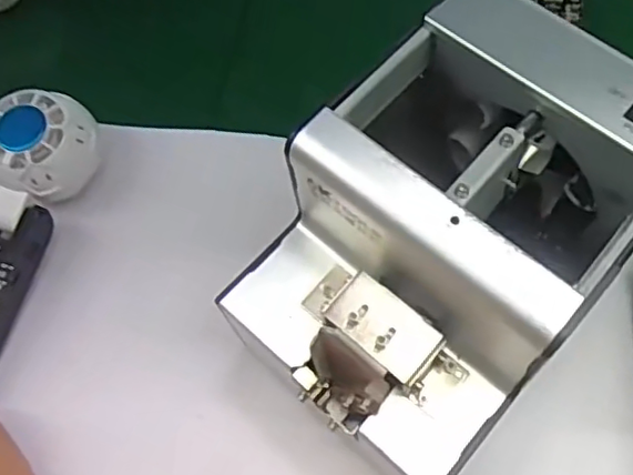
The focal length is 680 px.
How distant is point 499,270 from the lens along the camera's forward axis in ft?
0.772

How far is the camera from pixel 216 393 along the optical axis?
0.376m

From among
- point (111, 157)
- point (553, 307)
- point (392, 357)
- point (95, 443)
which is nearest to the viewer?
point (553, 307)

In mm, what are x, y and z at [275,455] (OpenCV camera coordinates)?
(-20, 111, 353)

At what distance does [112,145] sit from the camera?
16.31 inches

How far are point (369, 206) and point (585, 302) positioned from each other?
84 mm

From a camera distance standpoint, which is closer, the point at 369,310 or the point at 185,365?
the point at 369,310

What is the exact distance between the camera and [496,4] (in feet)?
0.935

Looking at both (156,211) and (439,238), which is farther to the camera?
(156,211)

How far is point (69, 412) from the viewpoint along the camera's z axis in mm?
385

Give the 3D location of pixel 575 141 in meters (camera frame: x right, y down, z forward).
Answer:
(0.110, -0.041, 0.279)

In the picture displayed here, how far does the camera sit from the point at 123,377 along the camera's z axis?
1.267 ft

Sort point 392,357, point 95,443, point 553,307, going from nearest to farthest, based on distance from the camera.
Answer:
point 553,307
point 392,357
point 95,443

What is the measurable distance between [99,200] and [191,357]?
113 millimetres

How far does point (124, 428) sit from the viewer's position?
37.9cm

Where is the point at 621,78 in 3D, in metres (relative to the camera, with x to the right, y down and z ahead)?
(0.123, -0.064, 0.263)

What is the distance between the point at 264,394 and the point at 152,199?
0.135 meters

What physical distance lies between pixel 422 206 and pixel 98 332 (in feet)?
0.756

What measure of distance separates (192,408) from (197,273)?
77 mm

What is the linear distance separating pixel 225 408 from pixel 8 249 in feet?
0.480

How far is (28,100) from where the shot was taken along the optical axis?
1.296 feet

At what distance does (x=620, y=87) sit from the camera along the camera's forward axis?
262 mm

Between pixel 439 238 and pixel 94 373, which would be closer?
pixel 439 238
